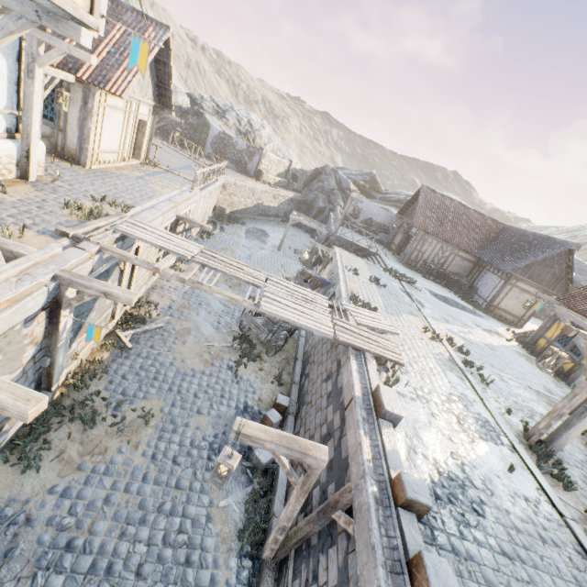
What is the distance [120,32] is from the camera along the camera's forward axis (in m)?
11.2

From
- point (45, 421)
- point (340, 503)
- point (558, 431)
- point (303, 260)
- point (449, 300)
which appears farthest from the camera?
point (303, 260)

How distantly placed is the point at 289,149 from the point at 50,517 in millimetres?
49316

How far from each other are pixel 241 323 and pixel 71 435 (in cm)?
633

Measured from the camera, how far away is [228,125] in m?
36.0

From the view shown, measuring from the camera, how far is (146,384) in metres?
8.20

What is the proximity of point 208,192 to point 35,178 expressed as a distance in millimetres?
10348

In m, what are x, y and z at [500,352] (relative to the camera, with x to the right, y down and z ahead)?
(9.43, 2.70, 13.38)

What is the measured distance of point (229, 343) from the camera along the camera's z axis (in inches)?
443

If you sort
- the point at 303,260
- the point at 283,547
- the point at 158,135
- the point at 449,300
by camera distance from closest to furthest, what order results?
1. the point at 283,547
2. the point at 449,300
3. the point at 303,260
4. the point at 158,135

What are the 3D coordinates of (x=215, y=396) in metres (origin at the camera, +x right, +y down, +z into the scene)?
(-2.36, 3.10, 8.82)

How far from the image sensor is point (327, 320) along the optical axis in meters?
8.19

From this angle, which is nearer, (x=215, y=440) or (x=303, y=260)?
(x=215, y=440)

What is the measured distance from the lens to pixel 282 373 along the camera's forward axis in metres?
11.0

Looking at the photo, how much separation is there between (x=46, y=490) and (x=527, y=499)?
29.6ft

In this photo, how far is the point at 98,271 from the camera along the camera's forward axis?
6.90 m

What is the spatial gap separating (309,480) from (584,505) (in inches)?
244

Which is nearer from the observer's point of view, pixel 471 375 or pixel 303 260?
pixel 471 375

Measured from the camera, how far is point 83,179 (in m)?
10.4

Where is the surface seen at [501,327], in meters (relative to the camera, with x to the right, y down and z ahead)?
(12.85, 2.13, 18.16)

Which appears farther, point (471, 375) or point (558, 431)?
point (471, 375)

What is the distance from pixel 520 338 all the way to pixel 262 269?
51.4 feet

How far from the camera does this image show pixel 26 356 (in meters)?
5.48
